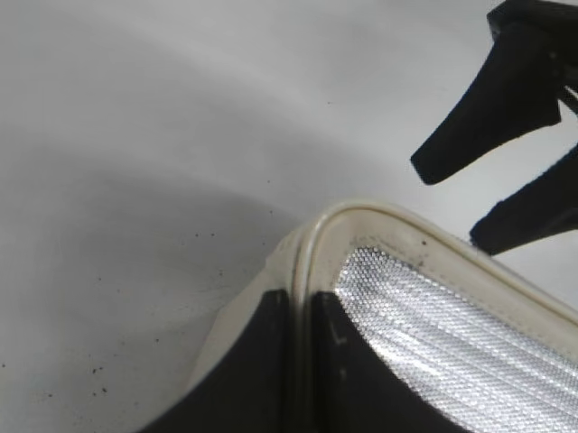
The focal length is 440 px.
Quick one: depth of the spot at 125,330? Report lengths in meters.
0.238
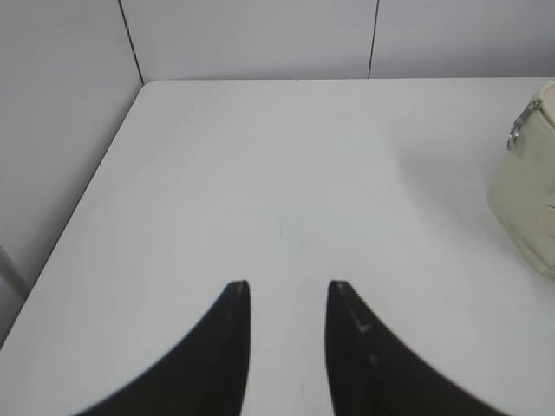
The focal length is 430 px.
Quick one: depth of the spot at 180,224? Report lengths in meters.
0.496
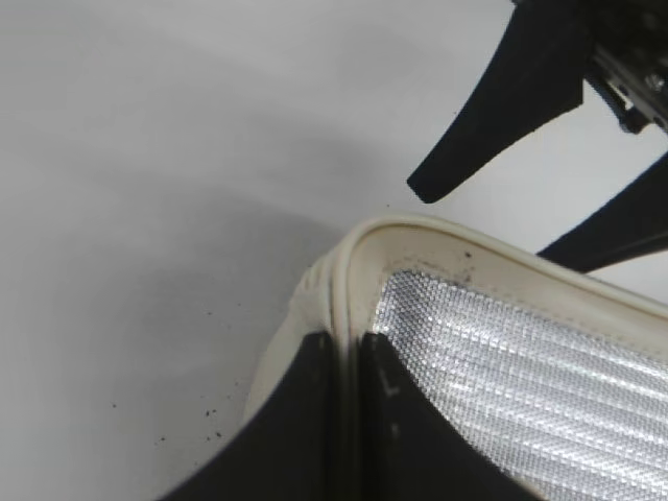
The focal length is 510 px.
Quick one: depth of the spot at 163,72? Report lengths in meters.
0.300
